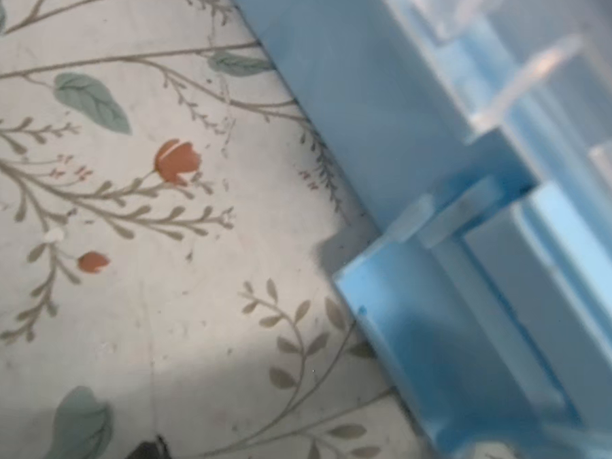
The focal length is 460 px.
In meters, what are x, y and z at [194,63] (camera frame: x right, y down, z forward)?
(-0.031, -0.044, 0.132)

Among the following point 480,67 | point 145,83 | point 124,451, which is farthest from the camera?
point 145,83

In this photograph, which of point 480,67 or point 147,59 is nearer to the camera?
point 480,67

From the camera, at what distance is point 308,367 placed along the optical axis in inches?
4.55

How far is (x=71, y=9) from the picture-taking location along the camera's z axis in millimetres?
132

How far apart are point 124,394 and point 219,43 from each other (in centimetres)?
9.0

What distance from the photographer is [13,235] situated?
0.115 metres

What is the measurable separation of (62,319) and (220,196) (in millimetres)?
45

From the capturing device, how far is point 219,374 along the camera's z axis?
4.44 inches

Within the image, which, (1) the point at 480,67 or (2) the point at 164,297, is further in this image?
(2) the point at 164,297

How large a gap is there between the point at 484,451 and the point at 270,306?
6.4cm

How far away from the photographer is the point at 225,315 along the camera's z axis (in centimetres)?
11.6

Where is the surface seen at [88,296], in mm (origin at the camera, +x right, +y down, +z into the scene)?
(-50, 14, 114)

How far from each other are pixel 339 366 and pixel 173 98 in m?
0.080

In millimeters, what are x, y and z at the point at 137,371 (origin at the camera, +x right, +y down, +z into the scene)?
(-38, 30, 111)

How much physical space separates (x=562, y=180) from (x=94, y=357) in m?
0.102

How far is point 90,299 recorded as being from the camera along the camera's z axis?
114mm

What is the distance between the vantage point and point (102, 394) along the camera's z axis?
10.9 centimetres

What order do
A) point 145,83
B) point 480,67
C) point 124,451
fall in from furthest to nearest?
point 145,83 > point 124,451 > point 480,67

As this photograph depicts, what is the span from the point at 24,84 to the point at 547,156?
0.127 metres

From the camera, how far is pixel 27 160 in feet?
0.394

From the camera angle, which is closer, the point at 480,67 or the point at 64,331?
the point at 480,67

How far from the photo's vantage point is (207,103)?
13.0 cm
